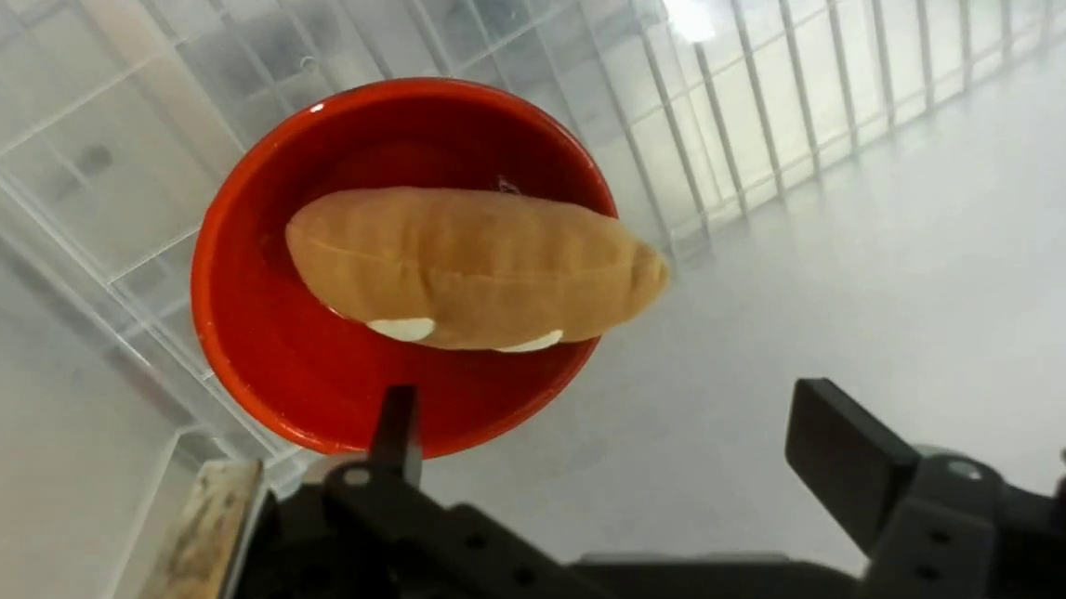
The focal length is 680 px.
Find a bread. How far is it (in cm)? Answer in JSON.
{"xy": [475, 270], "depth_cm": 22.7}
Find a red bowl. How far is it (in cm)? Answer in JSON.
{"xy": [438, 133], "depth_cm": 25.4}
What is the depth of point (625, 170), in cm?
31.1
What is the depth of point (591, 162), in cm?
23.5
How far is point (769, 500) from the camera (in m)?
0.377
